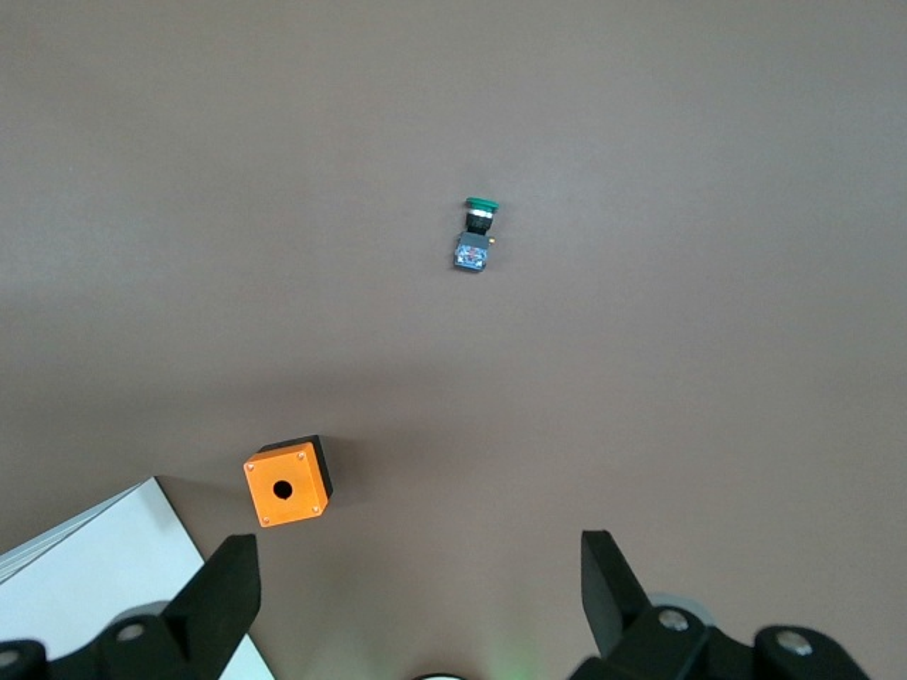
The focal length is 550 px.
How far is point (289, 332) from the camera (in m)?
0.65
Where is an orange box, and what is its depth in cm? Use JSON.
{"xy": [288, 478], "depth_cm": 61.1}
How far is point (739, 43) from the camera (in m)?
0.61
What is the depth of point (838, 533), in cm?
69.1
